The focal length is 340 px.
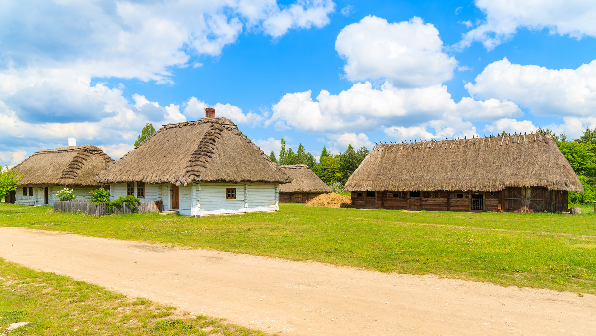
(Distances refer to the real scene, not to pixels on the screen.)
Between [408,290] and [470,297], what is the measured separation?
119cm

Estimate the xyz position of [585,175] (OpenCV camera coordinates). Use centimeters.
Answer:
(3817, 102, 4547)

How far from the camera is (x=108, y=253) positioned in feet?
35.9

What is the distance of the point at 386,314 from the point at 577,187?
30.9 meters

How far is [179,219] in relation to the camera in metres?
21.2

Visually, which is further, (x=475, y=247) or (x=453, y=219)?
(x=453, y=219)

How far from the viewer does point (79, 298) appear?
21.3 ft

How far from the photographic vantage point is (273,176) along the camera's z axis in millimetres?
28016

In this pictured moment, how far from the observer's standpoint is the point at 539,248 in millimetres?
11492

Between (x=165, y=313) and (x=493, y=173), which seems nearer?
(x=165, y=313)

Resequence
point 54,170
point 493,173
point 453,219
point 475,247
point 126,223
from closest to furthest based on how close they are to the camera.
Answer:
point 475,247 < point 126,223 < point 453,219 < point 493,173 < point 54,170

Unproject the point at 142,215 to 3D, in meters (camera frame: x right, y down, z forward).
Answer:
(-10.18, 3.13, 22.38)

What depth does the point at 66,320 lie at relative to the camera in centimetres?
550

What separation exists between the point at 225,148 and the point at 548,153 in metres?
26.8

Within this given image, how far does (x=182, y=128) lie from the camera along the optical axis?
3067 cm

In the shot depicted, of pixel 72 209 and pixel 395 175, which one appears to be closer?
pixel 72 209

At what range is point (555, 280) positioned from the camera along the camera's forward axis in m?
7.97

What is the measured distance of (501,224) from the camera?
63.2ft

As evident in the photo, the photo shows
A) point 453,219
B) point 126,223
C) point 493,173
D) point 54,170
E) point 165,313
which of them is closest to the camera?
point 165,313

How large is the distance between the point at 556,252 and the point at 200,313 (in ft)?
36.0

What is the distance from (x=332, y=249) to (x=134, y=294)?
6.36 metres

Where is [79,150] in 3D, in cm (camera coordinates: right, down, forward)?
(-2369, -186, 3706)

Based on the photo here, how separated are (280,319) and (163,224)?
1459 cm
